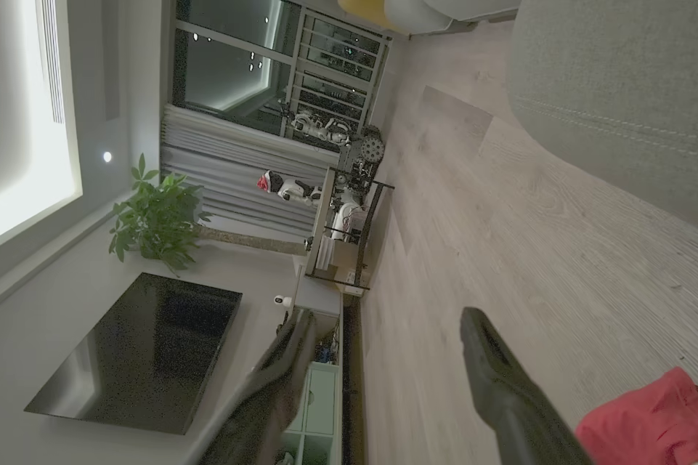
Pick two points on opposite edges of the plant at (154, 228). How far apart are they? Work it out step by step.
Physical size ≈ 69.3 cm
Opposite edges: (144, 257), (175, 176)
Apparent size = √((175 − 144)² + (257 − 176)²) = 87 px
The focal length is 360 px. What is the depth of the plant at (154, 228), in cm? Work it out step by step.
Distance from the camera = focal length × physical size ÷ apparent size = 360 × 69.3 ÷ 87 = 286.8 cm
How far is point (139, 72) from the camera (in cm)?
335.7
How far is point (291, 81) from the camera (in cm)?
377.0
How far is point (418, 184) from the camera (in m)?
1.963
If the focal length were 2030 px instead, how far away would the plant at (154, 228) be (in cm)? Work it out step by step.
Distance from the camera = focal length × physical size ÷ apparent size = 2030 × 69.3 ÷ 87 = 1617.0 cm
